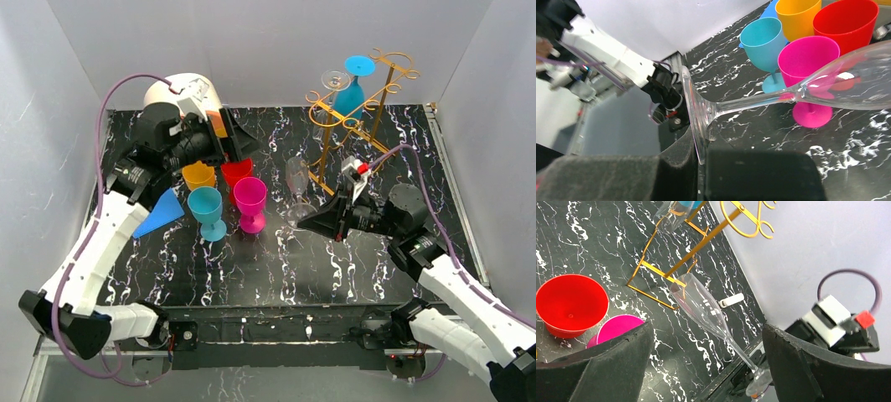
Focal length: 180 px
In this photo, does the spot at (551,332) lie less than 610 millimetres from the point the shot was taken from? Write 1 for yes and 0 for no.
1
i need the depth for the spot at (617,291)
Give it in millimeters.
450 millimetres
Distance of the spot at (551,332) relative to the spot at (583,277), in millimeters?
170 millimetres
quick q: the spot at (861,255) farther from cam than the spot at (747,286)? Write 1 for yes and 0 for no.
0
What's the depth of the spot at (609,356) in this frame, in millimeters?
83 millimetres
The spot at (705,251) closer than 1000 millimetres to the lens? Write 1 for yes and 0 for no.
1
